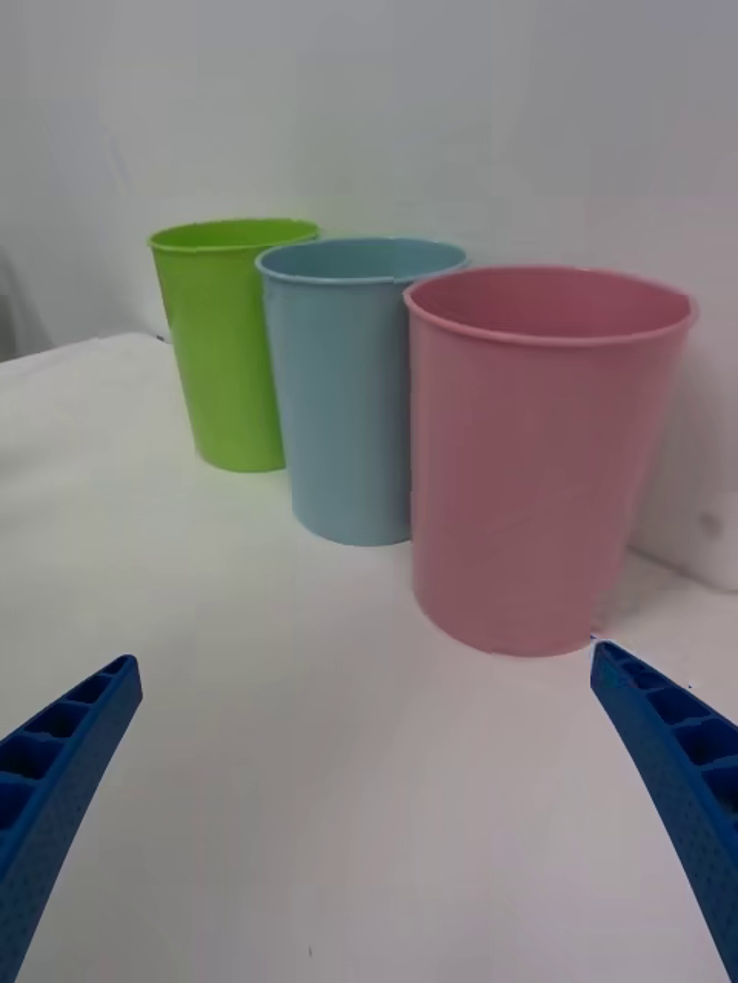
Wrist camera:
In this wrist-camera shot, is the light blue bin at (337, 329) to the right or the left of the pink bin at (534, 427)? Left
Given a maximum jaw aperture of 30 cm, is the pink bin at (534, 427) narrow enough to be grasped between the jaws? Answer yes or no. Yes
